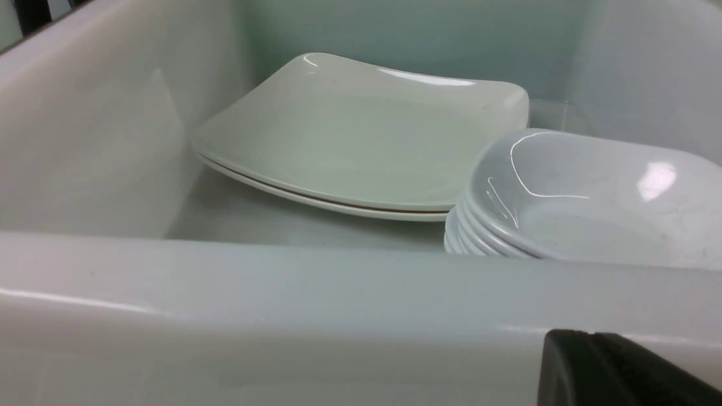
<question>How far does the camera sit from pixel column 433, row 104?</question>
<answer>0.539 m.</answer>
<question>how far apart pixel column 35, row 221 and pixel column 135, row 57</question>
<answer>0.138 m.</answer>
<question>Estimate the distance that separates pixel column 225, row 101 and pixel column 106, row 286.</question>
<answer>0.418 m.</answer>
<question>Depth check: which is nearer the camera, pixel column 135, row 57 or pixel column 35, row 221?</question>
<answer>Pixel column 35, row 221.</answer>
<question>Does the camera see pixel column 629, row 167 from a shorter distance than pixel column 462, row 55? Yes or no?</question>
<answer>Yes.</answer>
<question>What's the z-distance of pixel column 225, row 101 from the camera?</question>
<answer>0.534 m.</answer>
